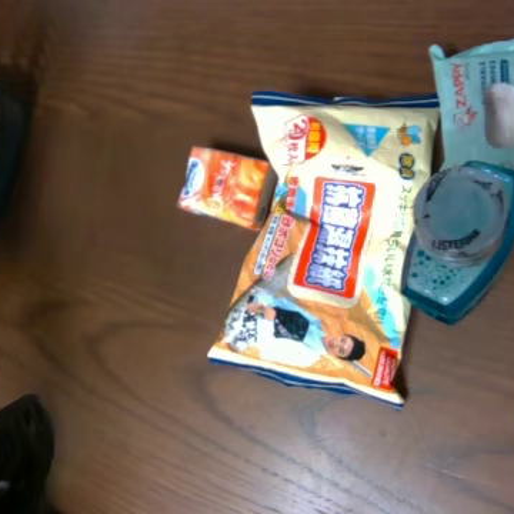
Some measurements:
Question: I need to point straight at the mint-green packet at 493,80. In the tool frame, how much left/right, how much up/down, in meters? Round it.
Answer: Right by 0.14 m, then up by 0.05 m

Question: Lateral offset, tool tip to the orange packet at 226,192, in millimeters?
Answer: Left by 37 mm

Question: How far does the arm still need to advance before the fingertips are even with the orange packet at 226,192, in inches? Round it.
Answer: 11 in

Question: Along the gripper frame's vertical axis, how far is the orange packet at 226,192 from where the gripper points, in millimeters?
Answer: Down by 34 mm

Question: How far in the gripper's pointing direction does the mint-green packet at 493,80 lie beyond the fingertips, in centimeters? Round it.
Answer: 24 cm

